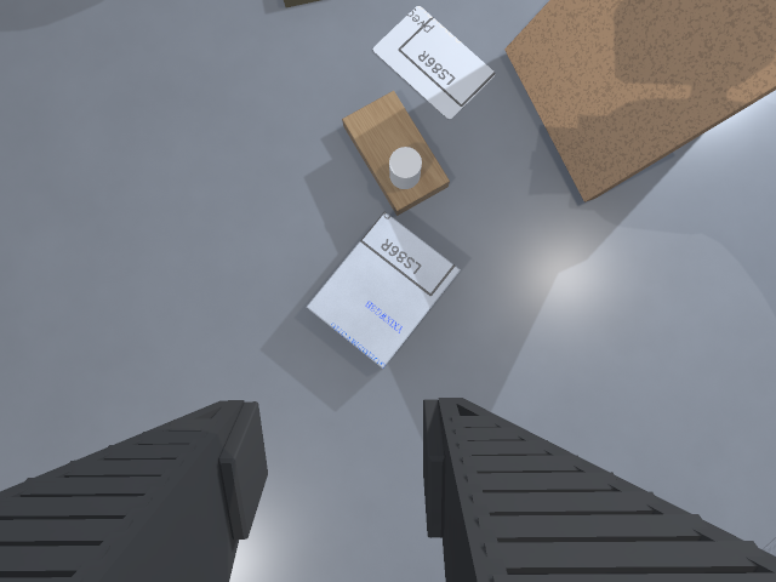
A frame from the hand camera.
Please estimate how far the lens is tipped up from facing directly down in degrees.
8
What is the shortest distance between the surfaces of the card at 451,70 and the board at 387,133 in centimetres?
1.7
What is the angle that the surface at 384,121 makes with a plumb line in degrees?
90
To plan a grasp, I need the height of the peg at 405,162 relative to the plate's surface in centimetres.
2.4
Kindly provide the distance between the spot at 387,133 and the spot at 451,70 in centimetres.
7.8
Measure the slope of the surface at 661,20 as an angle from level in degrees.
58
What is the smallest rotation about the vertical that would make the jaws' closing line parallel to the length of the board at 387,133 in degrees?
61
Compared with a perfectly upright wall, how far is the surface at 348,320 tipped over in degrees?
90
